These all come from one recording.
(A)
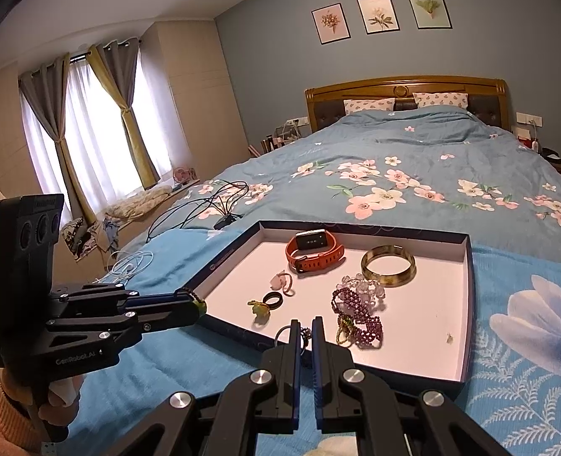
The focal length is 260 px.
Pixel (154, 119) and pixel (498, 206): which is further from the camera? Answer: pixel (154, 119)
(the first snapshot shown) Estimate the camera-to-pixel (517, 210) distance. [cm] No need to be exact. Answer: 43 centimeters
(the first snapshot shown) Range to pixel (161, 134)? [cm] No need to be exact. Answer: 250 centimeters
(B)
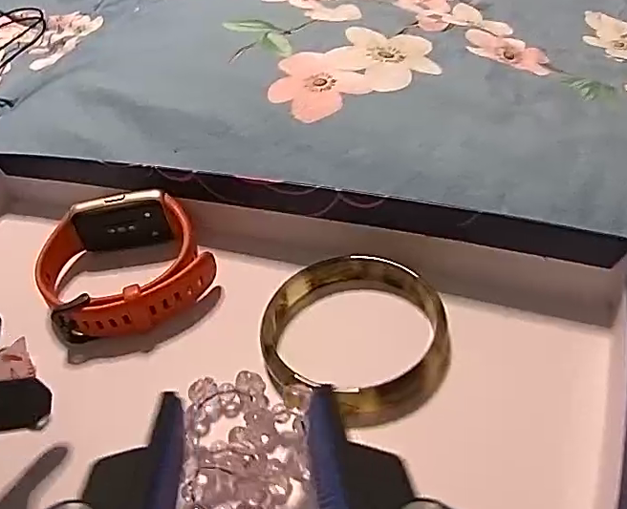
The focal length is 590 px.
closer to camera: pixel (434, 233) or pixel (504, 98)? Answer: pixel (434, 233)
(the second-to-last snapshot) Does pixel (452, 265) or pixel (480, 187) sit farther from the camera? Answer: pixel (480, 187)
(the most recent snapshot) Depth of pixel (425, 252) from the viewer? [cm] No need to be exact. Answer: 21 centimeters
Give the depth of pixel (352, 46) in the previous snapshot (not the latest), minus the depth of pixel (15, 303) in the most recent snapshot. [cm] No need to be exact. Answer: 160 centimeters
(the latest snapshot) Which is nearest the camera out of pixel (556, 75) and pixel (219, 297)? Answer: pixel (219, 297)
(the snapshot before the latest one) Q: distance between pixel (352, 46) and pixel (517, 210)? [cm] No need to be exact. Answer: 212 centimeters
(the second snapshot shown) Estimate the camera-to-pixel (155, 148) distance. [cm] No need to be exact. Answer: 44 centimeters
